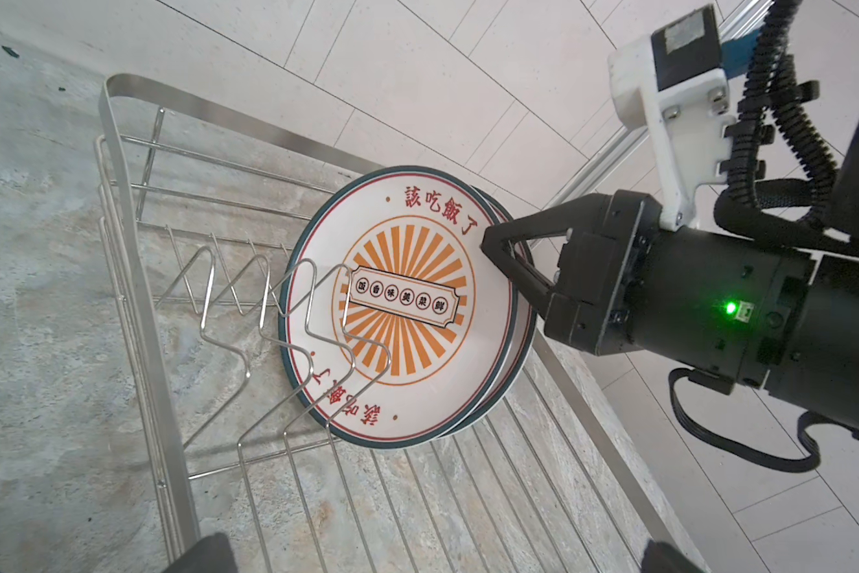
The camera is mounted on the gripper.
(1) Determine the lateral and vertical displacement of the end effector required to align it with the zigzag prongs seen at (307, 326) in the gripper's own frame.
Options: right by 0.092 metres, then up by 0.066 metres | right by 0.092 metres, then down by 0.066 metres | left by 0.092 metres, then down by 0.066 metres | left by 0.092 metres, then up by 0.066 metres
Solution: left by 0.092 metres, then down by 0.066 metres
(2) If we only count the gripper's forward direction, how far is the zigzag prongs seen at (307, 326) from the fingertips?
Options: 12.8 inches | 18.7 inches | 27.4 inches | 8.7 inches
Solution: 8.7 inches
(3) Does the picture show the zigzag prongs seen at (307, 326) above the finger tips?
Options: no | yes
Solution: yes
